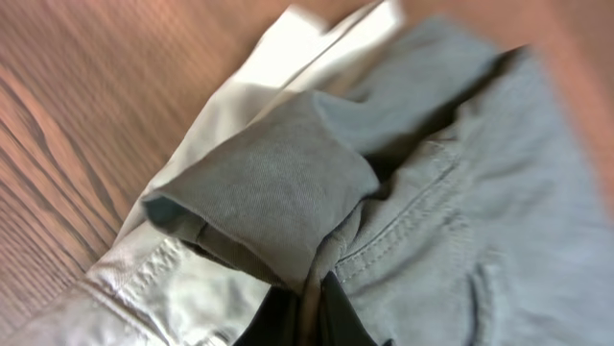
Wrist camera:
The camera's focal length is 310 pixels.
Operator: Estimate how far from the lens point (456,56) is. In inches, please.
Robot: 8.6 in, roughly.
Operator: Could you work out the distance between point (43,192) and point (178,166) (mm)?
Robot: About 70 mm apart.
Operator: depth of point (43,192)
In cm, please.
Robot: Maybe 16.5 cm.
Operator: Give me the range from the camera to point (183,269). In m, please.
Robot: The camera is 0.147 m from point (183,269).
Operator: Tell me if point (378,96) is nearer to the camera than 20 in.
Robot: yes
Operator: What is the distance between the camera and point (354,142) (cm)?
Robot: I'd estimate 18.8 cm.
